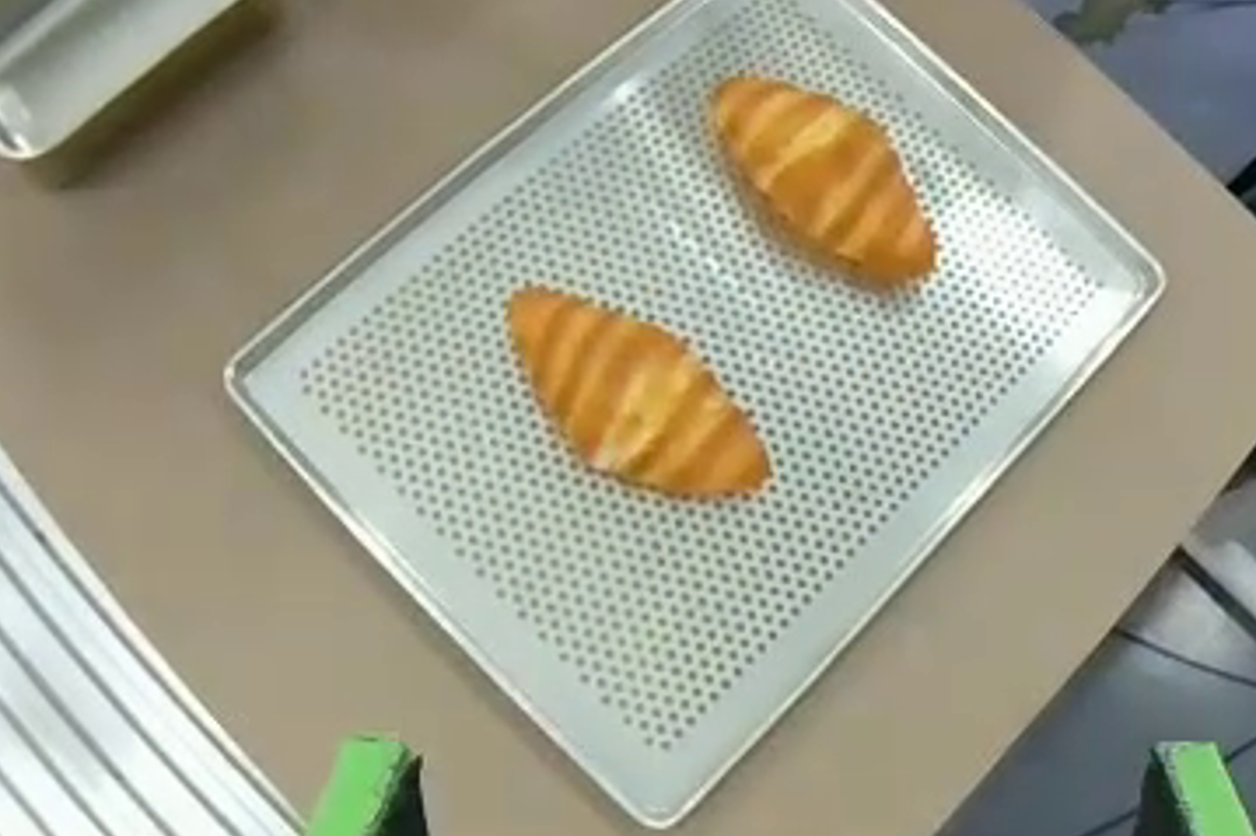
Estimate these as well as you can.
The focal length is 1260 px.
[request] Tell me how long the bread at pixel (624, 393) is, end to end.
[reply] 13.7 centimetres
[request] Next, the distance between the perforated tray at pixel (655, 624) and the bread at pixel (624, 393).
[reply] 11.1 centimetres
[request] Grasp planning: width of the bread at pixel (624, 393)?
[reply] 7.0 centimetres
